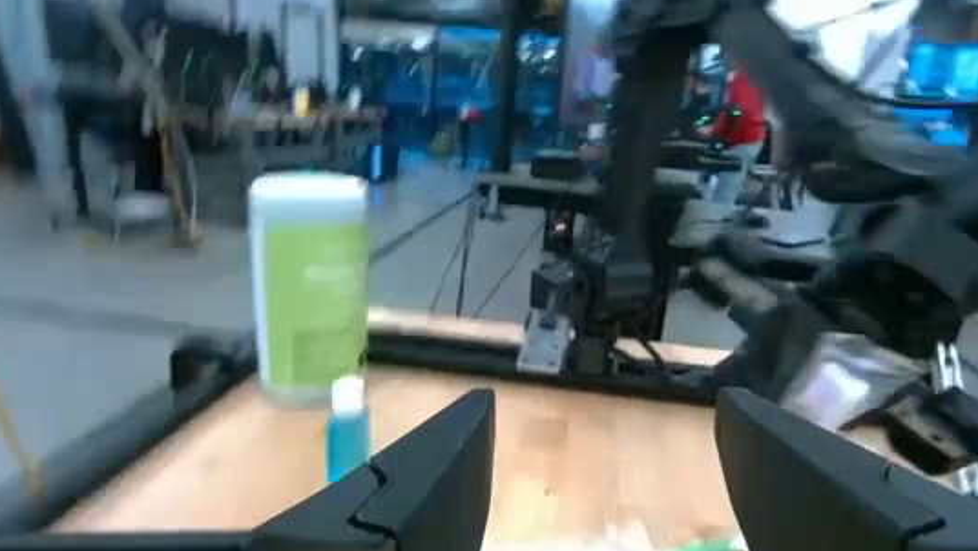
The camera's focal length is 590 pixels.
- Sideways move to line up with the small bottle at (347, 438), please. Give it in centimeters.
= left by 16.5
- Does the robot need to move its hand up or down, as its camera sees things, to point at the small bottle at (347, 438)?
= down
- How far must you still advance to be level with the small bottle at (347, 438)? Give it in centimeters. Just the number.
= 29.3
